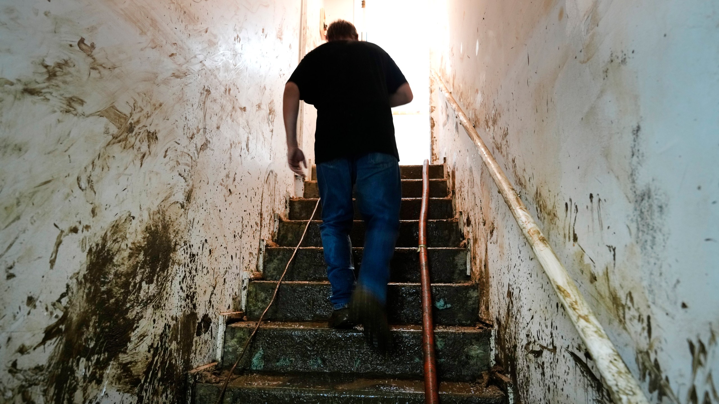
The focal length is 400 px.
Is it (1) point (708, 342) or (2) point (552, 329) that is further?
(2) point (552, 329)

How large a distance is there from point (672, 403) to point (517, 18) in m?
1.21

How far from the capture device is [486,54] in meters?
1.82

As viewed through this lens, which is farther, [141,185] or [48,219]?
[141,185]

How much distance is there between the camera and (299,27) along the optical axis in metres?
3.54

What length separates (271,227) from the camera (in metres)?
2.53

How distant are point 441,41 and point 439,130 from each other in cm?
74

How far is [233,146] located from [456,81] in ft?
4.89

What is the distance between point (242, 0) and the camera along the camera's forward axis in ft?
6.76

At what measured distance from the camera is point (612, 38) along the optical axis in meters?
0.77

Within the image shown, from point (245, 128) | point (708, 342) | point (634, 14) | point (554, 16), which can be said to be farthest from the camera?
point (245, 128)

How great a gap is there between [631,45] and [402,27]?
18.5ft

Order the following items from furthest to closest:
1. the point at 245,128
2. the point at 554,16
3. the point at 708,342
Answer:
1. the point at 245,128
2. the point at 554,16
3. the point at 708,342

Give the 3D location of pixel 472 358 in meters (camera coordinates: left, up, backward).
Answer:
(-0.46, -0.63, -1.59)

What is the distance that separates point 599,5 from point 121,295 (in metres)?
1.36

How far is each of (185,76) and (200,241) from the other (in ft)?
2.06

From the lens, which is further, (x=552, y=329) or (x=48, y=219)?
(x=552, y=329)

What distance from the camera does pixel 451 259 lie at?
2.11 m

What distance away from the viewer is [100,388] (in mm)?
1032

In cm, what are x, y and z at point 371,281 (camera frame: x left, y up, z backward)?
(-4, -30, -150)

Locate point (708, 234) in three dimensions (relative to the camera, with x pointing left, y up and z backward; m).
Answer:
(-0.47, -0.04, -0.54)

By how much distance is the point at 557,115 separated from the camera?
104 cm

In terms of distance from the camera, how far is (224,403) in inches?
57.6
